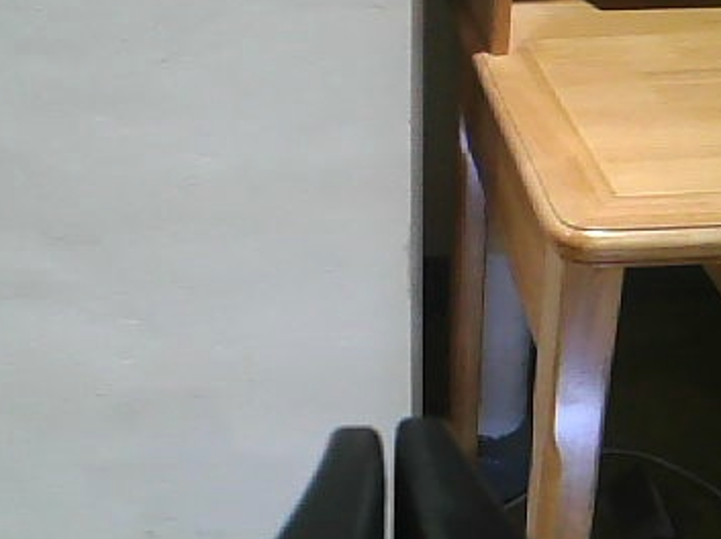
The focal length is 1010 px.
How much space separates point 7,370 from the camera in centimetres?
95.9

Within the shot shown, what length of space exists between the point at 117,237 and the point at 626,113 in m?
0.447

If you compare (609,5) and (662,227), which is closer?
(662,227)

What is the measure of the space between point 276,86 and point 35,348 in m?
0.344

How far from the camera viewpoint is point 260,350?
962 millimetres

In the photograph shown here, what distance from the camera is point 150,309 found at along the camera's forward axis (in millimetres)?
931

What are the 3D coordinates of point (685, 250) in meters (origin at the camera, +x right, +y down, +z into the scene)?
(0.186, -0.011, 0.573)

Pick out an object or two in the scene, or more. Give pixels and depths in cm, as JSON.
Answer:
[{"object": "plain pale wall", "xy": [82, 201], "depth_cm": 87.0}]

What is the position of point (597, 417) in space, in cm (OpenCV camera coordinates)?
(15.7, 9.8, 66.6)

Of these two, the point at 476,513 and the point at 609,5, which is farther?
the point at 609,5

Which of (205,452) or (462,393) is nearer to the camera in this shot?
(205,452)

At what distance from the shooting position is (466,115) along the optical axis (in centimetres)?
91.1

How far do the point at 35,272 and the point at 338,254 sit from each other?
0.877 ft

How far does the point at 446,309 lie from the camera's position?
1272 mm

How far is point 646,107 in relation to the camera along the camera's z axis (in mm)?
721

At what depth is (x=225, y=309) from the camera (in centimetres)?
93.6

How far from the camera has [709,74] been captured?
0.773 meters

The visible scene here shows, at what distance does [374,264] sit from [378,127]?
135 mm
